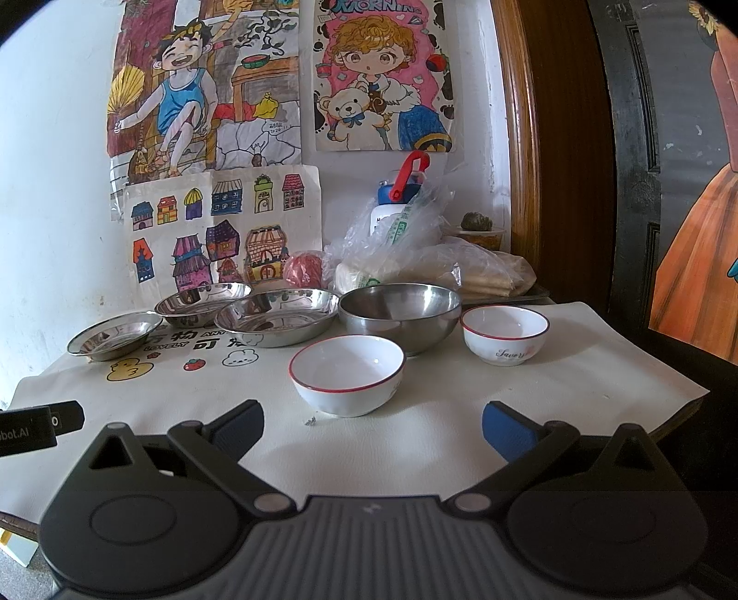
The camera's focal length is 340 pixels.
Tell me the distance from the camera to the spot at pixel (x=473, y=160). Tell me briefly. 61.2 cm, roughly.
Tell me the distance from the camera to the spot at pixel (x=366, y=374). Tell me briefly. 27.8 cm, roughly.
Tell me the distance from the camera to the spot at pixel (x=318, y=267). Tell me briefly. 53.2 cm, roughly.
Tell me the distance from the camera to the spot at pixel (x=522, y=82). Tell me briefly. 44.9 cm, roughly.
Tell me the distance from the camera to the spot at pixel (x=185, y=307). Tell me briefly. 49.6 cm, roughly.
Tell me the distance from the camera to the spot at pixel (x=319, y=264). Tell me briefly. 53.4 cm, roughly.
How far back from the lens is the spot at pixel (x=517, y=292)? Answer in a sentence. The camera is 44.5 cm from the spot at pixel (x=517, y=292).
